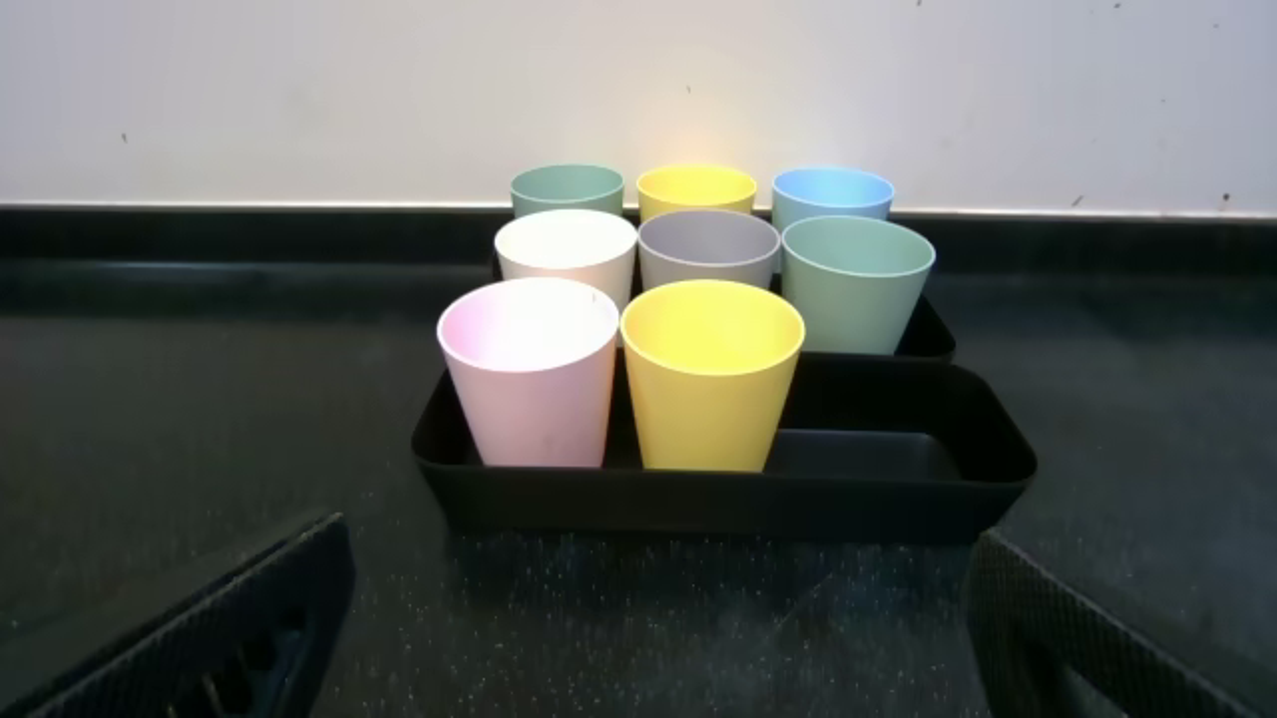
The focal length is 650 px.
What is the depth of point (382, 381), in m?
0.396
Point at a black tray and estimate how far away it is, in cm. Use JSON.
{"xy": [874, 419], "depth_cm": 34.3}
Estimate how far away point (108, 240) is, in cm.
51.5
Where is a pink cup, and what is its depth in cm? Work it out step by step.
Location: (529, 328)
Edges: (527, 280), (527, 465)
Span in pixels = 465 − 280 = 185 px
Real span ≈ 8.5 cm
Distance = focal length × real span ÷ span in pixels = 650 × 8.5 ÷ 185 = 29.9 cm
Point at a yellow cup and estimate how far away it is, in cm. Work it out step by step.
Location: (711, 332)
Edges: (713, 280), (713, 469)
Span in pixels = 469 − 280 = 189 px
Real span ≈ 8.8 cm
Distance = focal length × real span ÷ span in pixels = 650 × 8.8 ÷ 189 = 30.3 cm
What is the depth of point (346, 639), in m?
0.250
